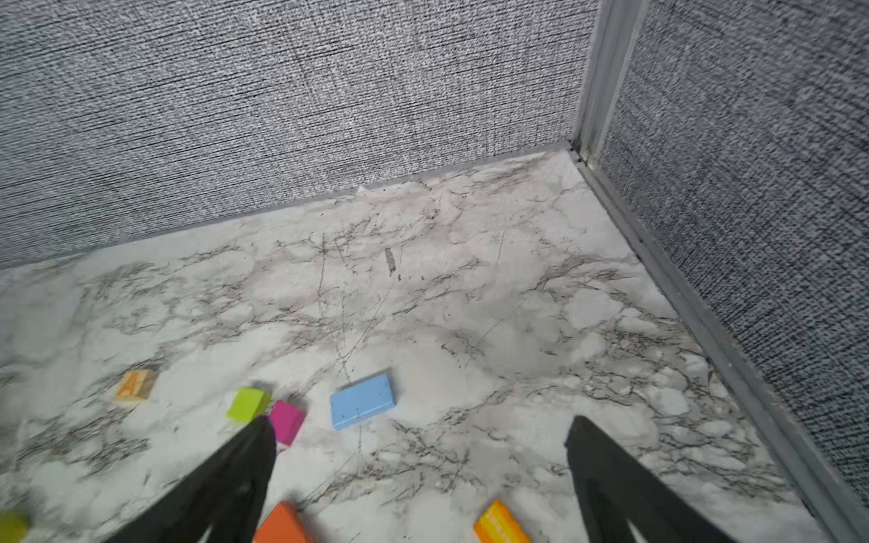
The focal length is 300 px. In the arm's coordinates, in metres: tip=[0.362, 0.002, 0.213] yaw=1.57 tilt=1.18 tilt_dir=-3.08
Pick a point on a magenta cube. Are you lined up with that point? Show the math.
Magenta cube: pixel (285, 417)
Where the gripper would land if lowered straight down: (456, 499)
Offset right in the image ≈ -0.160 m
Offset up in the image ≈ 0.062 m
Image right, in the arm's axes = (cos(yaw), sin(yaw)) = (cos(1.57), sin(1.57)) = (0.001, 1.000)
Image up, in the arm's axes = (-sin(yaw), cos(yaw)) = (-1.000, 0.001)
Move = offset right × image right + offset up × image up = -0.160 × (0.001, 1.000) + 0.062 × (-1.000, 0.001) = (-0.062, -0.160) m
Target = tip + move = (0.362, 0.002) + (-0.062, -0.160) = (0.300, -0.158) m
Distance to move = √((-0.062)² + (-0.160)²) = 0.172 m
Lined up (within 0.02 m)? 0.172 ≥ 0.02, so no
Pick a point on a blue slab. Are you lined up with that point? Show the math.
Blue slab: pixel (363, 400)
Where the gripper would land if lowered straight down: (456, 499)
Offset right in the image ≈ -0.083 m
Offset up in the image ≈ 0.072 m
Image right, in the arm's axes = (cos(yaw), sin(yaw)) = (cos(1.57), sin(1.57)) = (0.001, 1.000)
Image up, in the arm's axes = (-sin(yaw), cos(yaw)) = (-1.000, 0.001)
Move = offset right × image right + offset up × image up = -0.083 × (0.001, 1.000) + 0.072 × (-1.000, 0.001) = (-0.072, -0.083) m
Target = tip + move = (0.362, 0.002) + (-0.072, -0.083) = (0.290, -0.081) m
Distance to move = √((-0.072)² + (-0.083)²) = 0.110 m
Lined up (within 0.02 m)? 0.110 ≥ 0.02, so no
